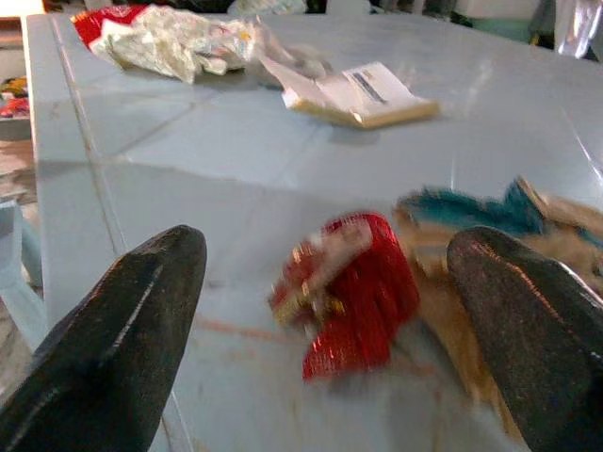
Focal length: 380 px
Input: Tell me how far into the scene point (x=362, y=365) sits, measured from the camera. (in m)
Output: 0.125 m
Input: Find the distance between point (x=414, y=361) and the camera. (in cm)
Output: 14.3 cm
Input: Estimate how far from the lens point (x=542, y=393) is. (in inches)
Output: 2.7 in
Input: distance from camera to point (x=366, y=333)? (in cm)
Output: 12.9 cm
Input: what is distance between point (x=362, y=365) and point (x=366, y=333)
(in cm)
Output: 1.0 cm
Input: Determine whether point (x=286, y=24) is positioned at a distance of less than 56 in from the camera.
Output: yes
